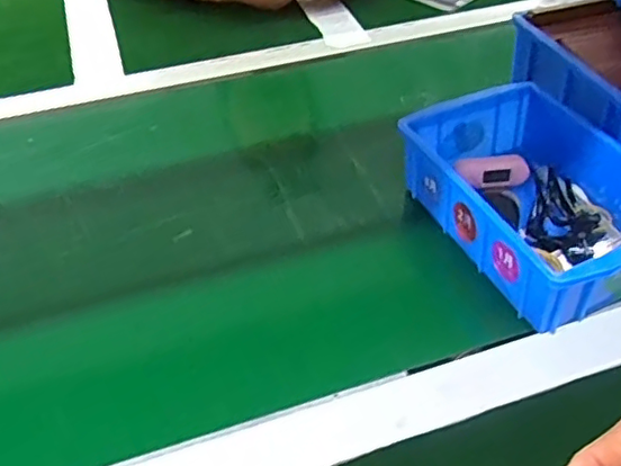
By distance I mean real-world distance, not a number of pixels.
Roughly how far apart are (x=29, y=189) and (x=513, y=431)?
1.429ft

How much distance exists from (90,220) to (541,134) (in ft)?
1.24

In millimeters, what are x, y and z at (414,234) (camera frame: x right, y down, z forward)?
(86, 1, 549)

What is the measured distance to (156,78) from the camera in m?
0.70

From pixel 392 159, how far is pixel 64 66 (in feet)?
1.27

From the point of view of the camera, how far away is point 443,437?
39.8cm

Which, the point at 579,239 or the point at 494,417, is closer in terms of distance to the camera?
the point at 494,417

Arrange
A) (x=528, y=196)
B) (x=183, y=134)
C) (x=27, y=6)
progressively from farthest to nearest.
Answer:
(x=27, y=6)
(x=183, y=134)
(x=528, y=196)

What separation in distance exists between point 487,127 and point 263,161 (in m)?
0.19

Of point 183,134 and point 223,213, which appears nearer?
point 223,213

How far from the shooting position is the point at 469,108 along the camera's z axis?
53.9 cm

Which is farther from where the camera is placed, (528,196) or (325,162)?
(325,162)

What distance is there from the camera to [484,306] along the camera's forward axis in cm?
53.4

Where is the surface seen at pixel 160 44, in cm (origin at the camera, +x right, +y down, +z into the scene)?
(-17.0, -21.5, 77.1)

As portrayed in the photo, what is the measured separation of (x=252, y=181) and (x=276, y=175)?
21 mm

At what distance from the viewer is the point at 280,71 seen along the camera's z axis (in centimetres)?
69.9

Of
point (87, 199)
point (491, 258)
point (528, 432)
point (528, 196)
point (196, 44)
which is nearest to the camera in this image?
point (528, 432)

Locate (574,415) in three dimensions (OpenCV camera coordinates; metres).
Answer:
(0.158, 0.109, 0.399)

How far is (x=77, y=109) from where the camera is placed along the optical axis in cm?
66.0

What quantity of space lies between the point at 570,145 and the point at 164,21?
20.05 inches

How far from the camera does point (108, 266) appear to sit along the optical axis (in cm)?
53.0

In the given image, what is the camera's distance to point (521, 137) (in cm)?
56.7

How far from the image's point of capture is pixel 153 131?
0.65 metres
